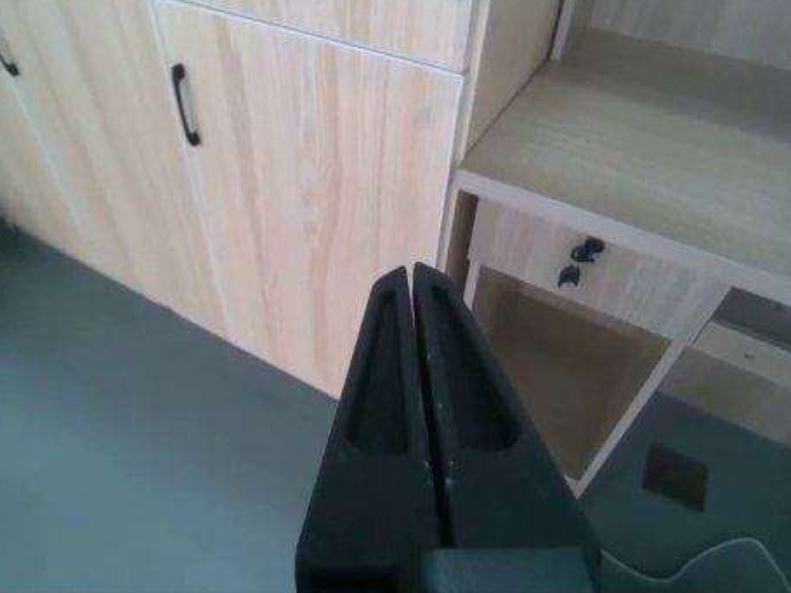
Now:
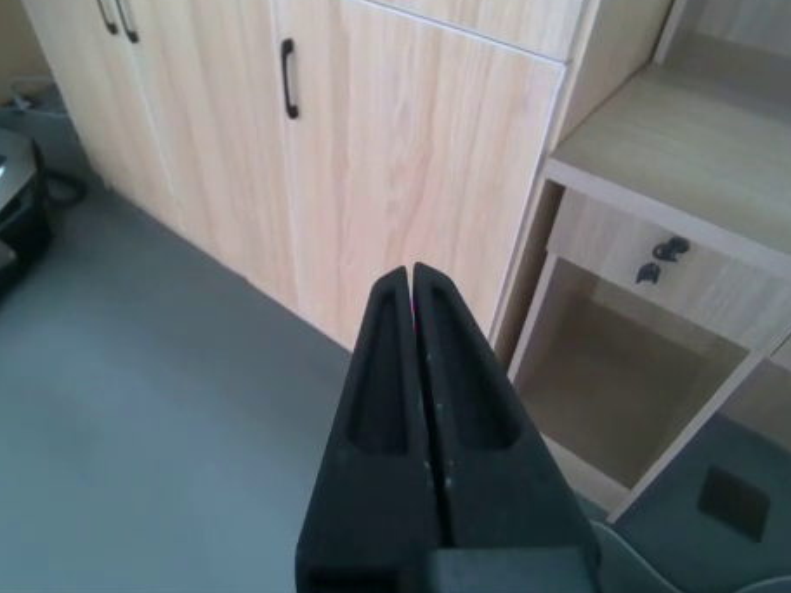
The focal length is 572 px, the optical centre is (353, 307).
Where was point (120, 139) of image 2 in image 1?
[16, 177]
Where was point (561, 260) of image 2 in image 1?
[484, 269]
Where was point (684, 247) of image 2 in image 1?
[599, 247]
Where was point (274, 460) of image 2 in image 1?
[220, 499]
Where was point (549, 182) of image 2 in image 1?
[461, 193]
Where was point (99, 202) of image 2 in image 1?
[5, 245]
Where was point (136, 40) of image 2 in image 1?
[16, 73]
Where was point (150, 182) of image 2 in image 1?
[55, 220]
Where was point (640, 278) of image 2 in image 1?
[562, 280]
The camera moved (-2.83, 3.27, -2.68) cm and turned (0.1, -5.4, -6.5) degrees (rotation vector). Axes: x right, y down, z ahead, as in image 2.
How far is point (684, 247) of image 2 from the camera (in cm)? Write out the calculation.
In image 1: (599, 247)
Lens distortion: small
Without the rotation = (599, 247) rotated by (-0.1, 5.4, 6.5) degrees = (671, 278)
Disparity in y = 278 − 247 = 31 px
Pixels from centre = 278 − 307 = -29 px
Depth = (focal length × move down − pixels from centre × move ahead) ÷ disparity = (572 × 3.27 − (-29) × (-2.68)) ÷ 31 = (1870.44 − 77.72) ÷ 31 = 1792.72 ÷ 31 = 57.8 cm
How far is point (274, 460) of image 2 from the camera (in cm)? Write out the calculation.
In image 1: (220, 499)
Lens distortion: small
Without the rotation = (220, 499) rotated by (-0.1, 5.4, 6.5) degrees = (255, 484)
Disparity in y = 484 − 460 = 24 px
Pixels from centre = 484 − 307 = 177 px
Depth = (focal length × move down − pixels from centre × move ahead) ÷ disparity = (572 × 3.27 − 177 × (-2.68)) ÷ 24 = (1870.44 − (-474.36)) ÷ 24 = 2344.8 ÷ 24 = 97.7 cm
